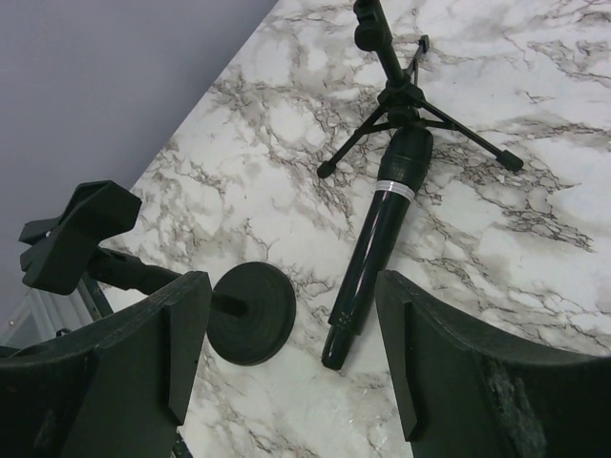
As seen in the photo, which lies farther from the camera: the round stand seen at x=250, y=314 or the point at x=300, y=26?
[a] the point at x=300, y=26
[b] the round stand seen at x=250, y=314
Answer: [a] the point at x=300, y=26
Depth to the clip seen at x=72, y=235, please.
[a] 10.3 centimetres
[b] 4.7 centimetres
[c] 22.3 centimetres
Answer: [c] 22.3 centimetres
At what distance from the camera does the point at x=378, y=157 appear?
[a] 58.1 centimetres
[b] 40.3 centimetres
Answer: [b] 40.3 centimetres
How far does the camera sit from the point at x=4, y=326?
[a] 40.6 centimetres
[b] 62.1 centimetres
[c] 26.5 centimetres
Answer: [b] 62.1 centimetres
What's the distance to the black mic seen at x=377, y=244 from the camera position?
[a] 33.3 centimetres
[b] 59.5 centimetres
[c] 18.6 centimetres
Answer: [a] 33.3 centimetres
